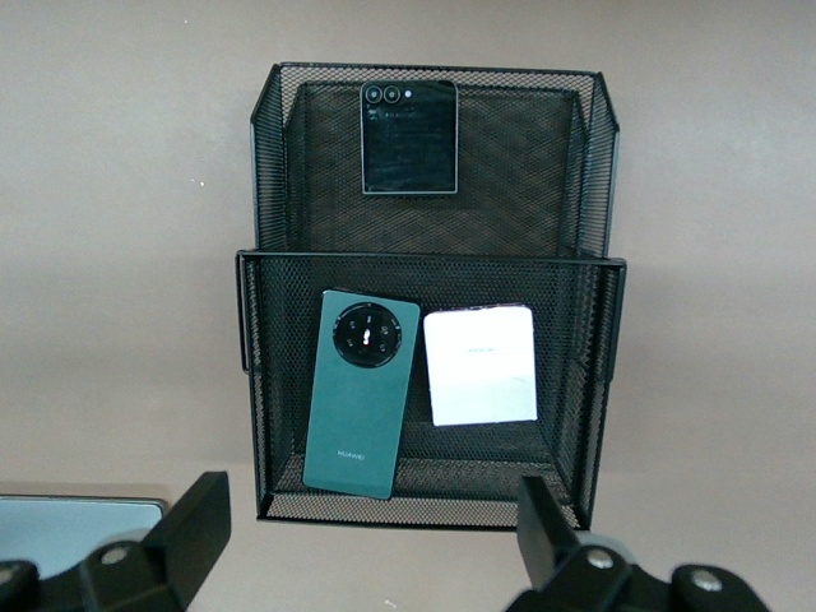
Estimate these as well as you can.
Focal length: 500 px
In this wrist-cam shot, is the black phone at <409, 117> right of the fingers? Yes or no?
Yes.

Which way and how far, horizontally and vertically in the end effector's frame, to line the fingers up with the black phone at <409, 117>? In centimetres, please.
1.2 right, 17.7 up

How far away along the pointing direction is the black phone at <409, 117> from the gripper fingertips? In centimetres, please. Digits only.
22.7

